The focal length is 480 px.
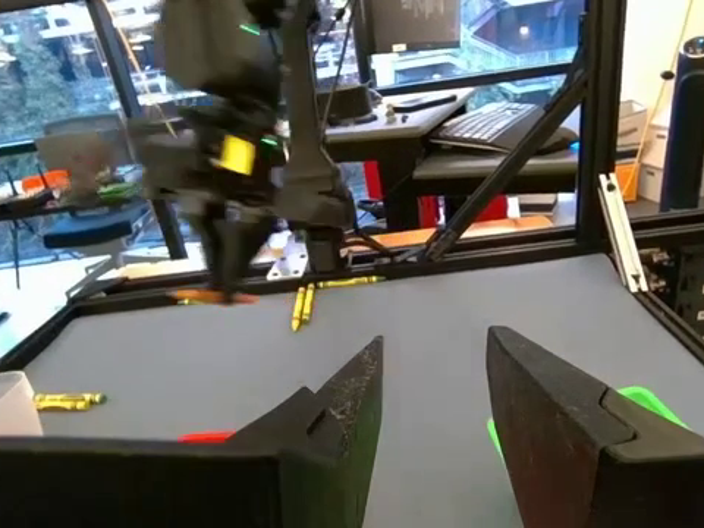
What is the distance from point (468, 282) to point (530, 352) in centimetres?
52.9

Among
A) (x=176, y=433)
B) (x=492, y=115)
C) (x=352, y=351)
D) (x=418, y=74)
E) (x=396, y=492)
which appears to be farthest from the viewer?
(x=418, y=74)

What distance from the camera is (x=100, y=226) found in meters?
2.819

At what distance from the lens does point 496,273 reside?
0.611 meters

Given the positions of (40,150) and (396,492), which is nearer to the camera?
(396,492)

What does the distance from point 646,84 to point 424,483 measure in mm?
3150

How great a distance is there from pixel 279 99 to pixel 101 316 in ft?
1.529

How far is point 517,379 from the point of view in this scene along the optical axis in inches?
3.21

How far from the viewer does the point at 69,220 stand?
2.964 m

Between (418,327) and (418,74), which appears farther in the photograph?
(418,74)

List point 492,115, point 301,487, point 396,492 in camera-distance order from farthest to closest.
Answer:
1. point 492,115
2. point 396,492
3. point 301,487

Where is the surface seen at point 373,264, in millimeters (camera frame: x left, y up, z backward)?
(-30, -1, -654)

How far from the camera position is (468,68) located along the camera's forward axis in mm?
3181

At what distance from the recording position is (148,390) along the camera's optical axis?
49.7 centimetres

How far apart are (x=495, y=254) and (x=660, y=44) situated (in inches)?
108.89

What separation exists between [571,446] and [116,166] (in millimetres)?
2490

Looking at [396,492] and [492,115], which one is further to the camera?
[492,115]

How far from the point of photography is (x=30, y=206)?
1.885 m

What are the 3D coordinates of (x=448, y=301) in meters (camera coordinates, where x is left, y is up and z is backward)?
(-0.116, -0.045, -0.564)

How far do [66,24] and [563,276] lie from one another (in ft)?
11.538

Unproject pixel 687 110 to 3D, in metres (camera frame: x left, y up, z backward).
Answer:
(-1.254, 0.574, -1.689)

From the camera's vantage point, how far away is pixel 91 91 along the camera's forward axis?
319.1cm

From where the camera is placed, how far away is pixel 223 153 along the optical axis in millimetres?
349
